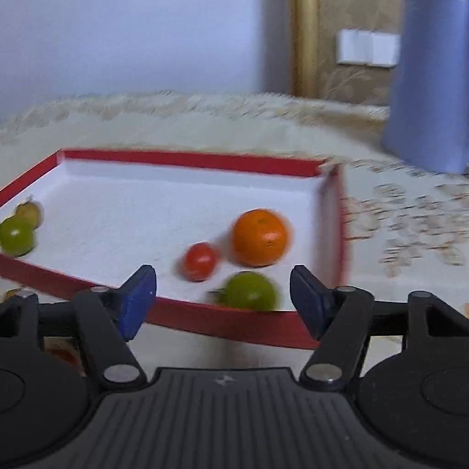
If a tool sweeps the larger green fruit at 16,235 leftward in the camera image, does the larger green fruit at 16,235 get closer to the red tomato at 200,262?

no

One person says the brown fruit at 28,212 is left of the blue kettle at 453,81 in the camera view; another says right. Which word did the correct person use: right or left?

left

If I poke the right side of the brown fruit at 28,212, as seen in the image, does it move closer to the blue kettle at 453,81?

no

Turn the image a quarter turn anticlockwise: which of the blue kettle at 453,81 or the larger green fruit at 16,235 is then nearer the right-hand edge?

the larger green fruit

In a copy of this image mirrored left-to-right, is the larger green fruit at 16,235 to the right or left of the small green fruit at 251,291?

right

